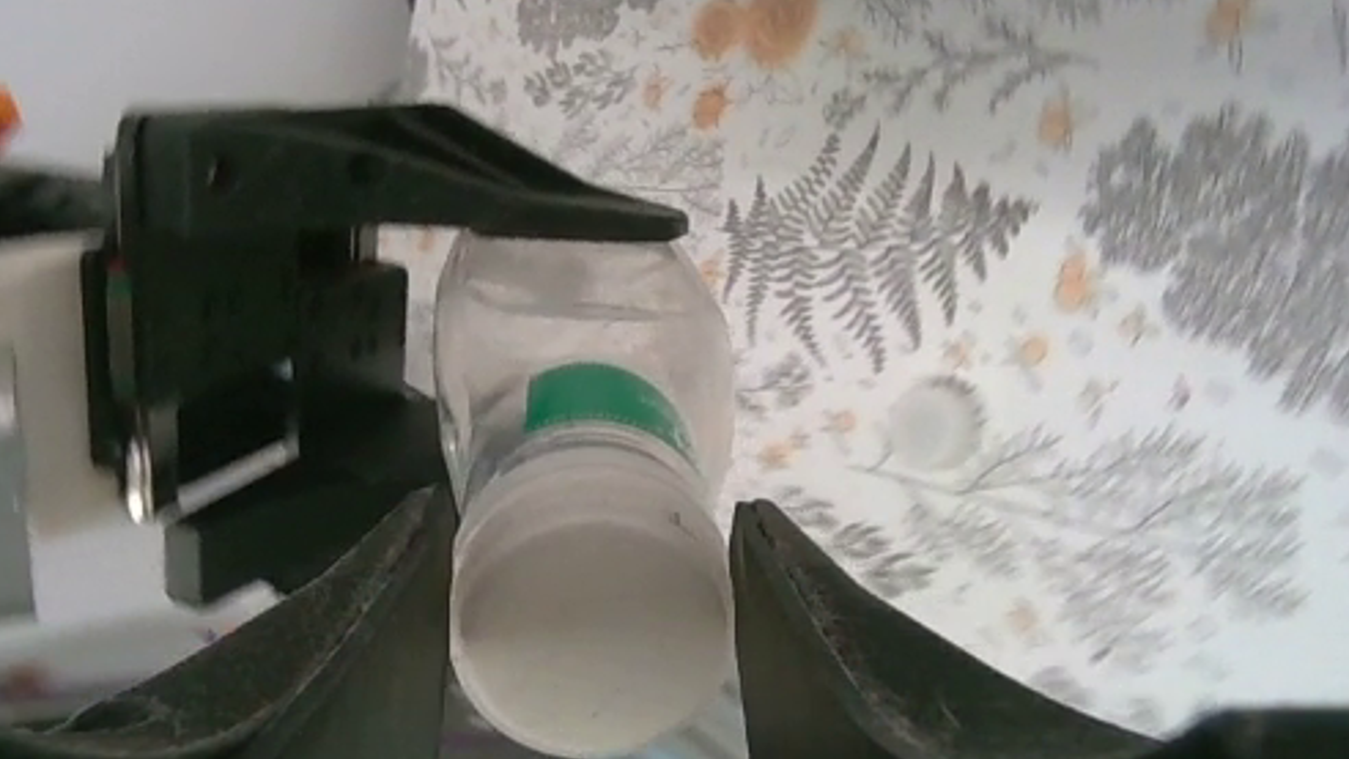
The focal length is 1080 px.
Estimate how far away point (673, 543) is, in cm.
13.4
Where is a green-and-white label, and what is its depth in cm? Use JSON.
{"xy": [582, 393], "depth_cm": 17.7}
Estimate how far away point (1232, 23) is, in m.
0.338
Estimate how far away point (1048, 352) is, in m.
0.381
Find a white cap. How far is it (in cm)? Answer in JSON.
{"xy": [593, 579], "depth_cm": 13.6}
